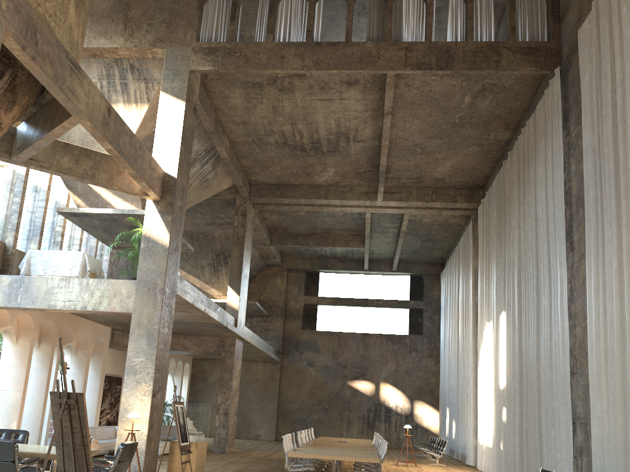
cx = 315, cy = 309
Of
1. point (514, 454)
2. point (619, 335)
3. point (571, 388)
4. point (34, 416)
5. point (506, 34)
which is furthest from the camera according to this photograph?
point (34, 416)

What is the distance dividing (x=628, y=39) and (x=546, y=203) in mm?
3764

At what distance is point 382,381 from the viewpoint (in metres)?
26.9

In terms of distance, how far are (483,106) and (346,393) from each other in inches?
646

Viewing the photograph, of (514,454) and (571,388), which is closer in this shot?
(571,388)

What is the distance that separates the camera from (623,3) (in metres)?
8.19

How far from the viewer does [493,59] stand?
11451 millimetres

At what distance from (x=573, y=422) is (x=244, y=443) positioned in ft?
52.7

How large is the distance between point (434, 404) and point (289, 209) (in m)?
12.6

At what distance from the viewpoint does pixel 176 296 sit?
12.1 m

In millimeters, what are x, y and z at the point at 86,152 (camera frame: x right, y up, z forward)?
(-4515, 3091, 10680)

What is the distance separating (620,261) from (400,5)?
8016 mm

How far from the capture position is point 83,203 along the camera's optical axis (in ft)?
47.0

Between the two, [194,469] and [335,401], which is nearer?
[194,469]

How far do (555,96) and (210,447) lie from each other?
611 inches

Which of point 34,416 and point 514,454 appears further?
point 34,416

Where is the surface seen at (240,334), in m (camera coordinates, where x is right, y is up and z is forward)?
(-2.49, -0.84, 18.19)

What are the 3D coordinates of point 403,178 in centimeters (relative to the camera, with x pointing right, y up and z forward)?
(296, 437, 1810)

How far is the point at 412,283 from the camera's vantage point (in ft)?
91.0

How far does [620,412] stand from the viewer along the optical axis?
764cm

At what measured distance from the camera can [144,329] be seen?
35.9 ft

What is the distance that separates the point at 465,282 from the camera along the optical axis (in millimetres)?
20164

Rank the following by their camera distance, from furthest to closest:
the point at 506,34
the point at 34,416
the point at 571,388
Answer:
the point at 34,416, the point at 506,34, the point at 571,388
